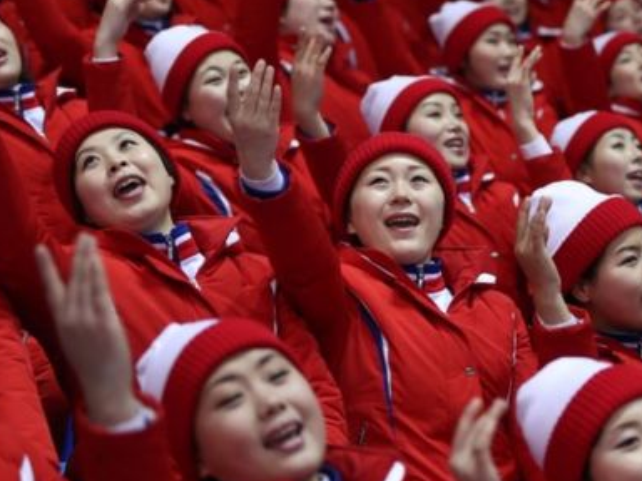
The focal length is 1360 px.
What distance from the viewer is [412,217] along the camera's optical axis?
8.96ft

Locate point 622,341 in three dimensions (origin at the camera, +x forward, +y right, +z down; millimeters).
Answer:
(2763, 618, 207)

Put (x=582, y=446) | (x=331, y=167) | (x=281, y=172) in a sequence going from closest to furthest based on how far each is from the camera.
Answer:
(x=582, y=446) < (x=281, y=172) < (x=331, y=167)

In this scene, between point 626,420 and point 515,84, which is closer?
point 626,420

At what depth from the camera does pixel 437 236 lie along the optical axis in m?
2.80

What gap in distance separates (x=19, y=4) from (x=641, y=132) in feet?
6.21

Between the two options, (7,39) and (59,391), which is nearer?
(59,391)

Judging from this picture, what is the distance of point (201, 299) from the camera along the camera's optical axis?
2.50 m

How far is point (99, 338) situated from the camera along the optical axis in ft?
5.92

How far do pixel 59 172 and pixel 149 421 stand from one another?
93 centimetres

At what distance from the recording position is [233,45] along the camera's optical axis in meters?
3.26

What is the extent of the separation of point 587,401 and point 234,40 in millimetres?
1786

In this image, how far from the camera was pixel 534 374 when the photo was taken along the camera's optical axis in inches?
95.5

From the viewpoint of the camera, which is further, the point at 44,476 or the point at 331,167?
the point at 331,167

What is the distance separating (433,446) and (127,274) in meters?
0.63

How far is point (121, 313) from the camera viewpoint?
95.1 inches

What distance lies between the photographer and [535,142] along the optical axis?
135 inches

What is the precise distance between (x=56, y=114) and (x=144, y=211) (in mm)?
746

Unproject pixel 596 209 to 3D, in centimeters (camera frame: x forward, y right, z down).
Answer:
(278, 57, -6)

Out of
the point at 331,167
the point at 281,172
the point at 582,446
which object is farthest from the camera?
the point at 331,167

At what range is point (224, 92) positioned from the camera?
320 centimetres

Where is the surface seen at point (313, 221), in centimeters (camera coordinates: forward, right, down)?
(242, -1, -3)

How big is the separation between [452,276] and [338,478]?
31.6 inches
